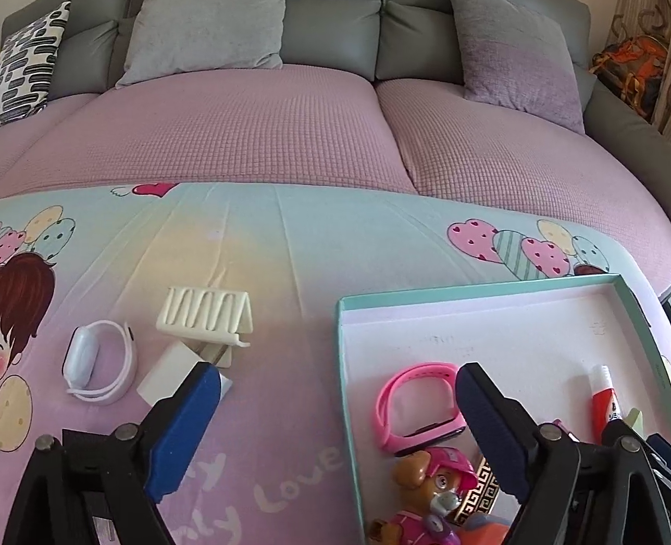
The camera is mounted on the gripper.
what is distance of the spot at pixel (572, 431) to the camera 16.1 centimetres
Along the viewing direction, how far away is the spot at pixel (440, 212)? 30.4 centimetres
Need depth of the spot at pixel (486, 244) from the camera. 27.7 centimetres
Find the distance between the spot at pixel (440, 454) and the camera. 13.2 centimetres
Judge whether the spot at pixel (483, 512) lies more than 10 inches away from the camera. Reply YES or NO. NO
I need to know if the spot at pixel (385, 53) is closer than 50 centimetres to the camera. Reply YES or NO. NO
